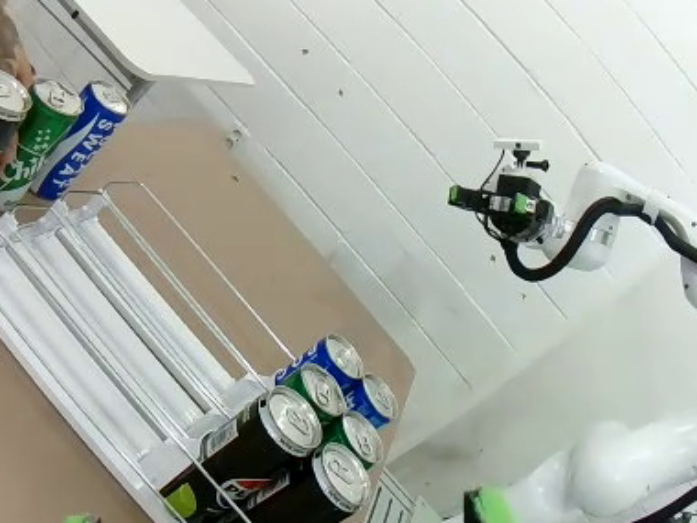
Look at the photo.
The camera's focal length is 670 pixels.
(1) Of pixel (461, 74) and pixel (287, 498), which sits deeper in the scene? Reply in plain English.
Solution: That would be pixel (461, 74).
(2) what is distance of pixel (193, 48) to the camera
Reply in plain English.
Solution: Pixel (193, 48) sits about 1.43 m away.
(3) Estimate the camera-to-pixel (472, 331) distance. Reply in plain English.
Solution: Roughly 2.06 m.
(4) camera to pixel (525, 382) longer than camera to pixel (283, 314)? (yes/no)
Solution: Yes.
